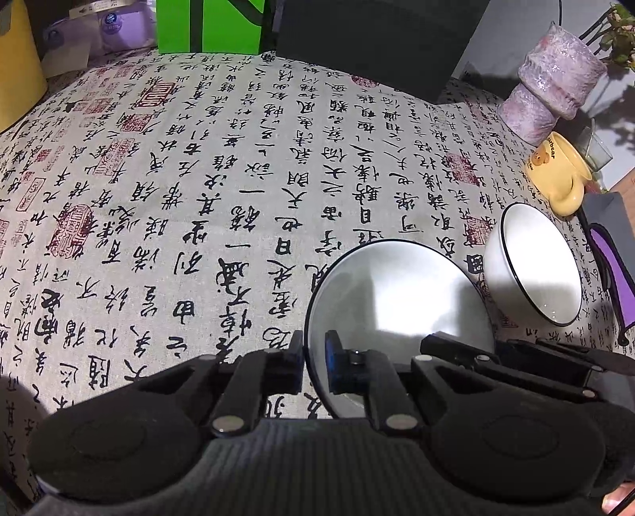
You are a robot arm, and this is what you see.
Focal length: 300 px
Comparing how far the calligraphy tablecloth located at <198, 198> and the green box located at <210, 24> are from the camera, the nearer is the calligraphy tablecloth.
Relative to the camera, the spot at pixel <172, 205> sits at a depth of 22 cm.
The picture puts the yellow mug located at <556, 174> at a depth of 31 cm.
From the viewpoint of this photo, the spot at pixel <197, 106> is 29 cm away.
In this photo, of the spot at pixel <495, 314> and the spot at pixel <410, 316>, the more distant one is the spot at pixel <495, 314>.
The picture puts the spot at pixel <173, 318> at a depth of 18 cm.
